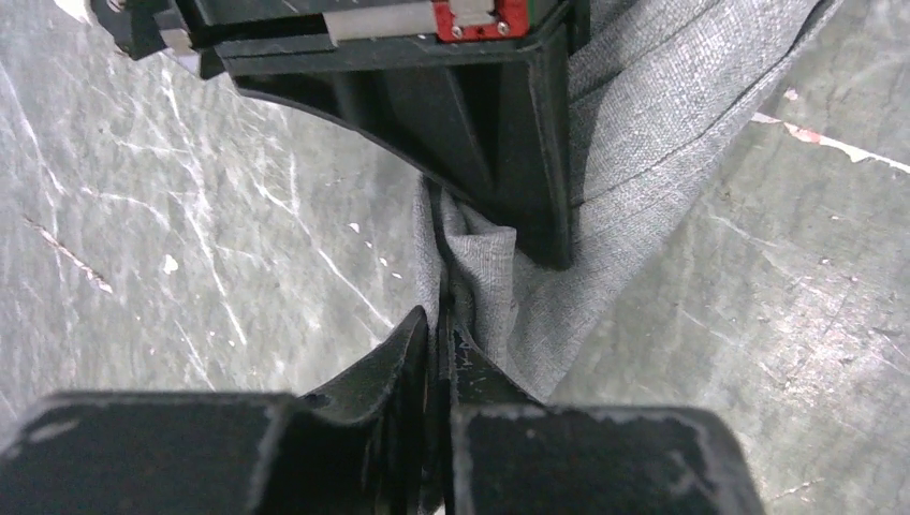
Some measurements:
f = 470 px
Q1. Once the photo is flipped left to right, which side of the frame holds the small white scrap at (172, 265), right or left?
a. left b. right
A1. b. right

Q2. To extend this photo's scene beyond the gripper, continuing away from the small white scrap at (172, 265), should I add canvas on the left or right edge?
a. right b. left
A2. a. right

